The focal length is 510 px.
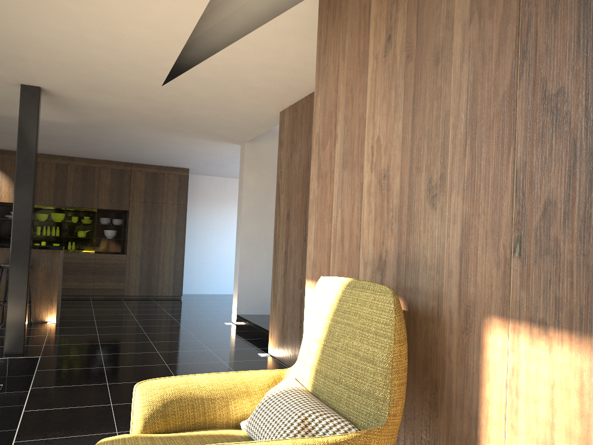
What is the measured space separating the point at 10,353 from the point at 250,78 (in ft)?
11.7

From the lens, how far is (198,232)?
11617 mm

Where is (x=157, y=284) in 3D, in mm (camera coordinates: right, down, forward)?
(-2809, 1106, 10399)

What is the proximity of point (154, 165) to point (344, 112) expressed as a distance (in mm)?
8448

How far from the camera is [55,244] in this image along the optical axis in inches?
395

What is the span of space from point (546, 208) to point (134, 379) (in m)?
3.88

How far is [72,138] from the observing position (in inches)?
313

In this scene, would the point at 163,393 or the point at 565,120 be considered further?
the point at 163,393

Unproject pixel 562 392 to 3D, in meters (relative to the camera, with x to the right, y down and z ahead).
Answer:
(0.70, 0.43, 1.35)

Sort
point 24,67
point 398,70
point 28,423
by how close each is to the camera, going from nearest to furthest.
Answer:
point 398,70
point 28,423
point 24,67

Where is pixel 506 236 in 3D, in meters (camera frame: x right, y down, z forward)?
(0.63, 0.02, 1.55)

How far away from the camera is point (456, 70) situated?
1803mm

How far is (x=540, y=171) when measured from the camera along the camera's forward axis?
1451 mm

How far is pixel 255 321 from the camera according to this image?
693 centimetres

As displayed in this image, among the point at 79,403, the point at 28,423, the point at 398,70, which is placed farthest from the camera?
the point at 79,403

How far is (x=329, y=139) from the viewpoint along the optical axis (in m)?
2.70

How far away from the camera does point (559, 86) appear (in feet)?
4.61

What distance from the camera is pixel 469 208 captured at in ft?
5.60

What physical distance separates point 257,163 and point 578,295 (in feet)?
21.6

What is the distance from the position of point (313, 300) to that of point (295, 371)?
303 mm

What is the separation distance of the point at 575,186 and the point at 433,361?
0.80 m

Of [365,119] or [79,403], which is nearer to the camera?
[365,119]
